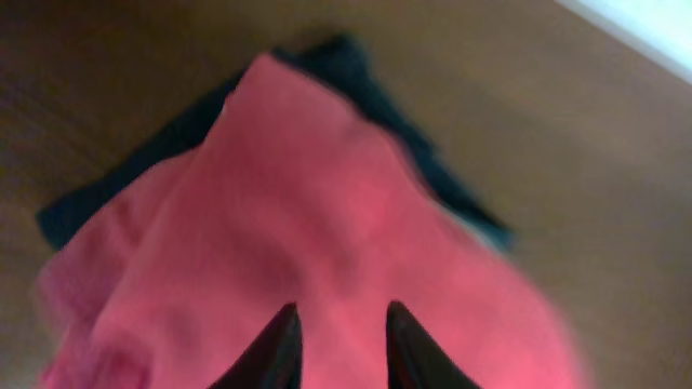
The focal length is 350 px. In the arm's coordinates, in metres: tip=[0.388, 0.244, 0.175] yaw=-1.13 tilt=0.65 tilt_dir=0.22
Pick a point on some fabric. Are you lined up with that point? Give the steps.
Fabric: pixel (335, 63)
Spot straight below the gripper: (305, 278)
Error right in the picture: about 0.020 m
Error up in the picture: about 0.175 m
Picture right, in the arm's axes = (cos(yaw), sin(yaw)) = (cos(-1.13), sin(-1.13)) = (0.427, -0.904)
Picture up, in the arm's axes = (-sin(yaw), cos(yaw)) = (0.904, 0.427)
Move = error right * picture right + error up * picture up = 0.020 * (0.427, -0.904) + 0.175 * (0.904, 0.427) = (0.167, 0.057) m
New position = tip + move = (0.388, 0.244) + (0.167, 0.057) = (0.555, 0.301) m
Distance to move = sqrt(0.167^2 + 0.057^2) = 0.176 m
Lined up (within 0.02 m)? 0.176 >= 0.02, so no
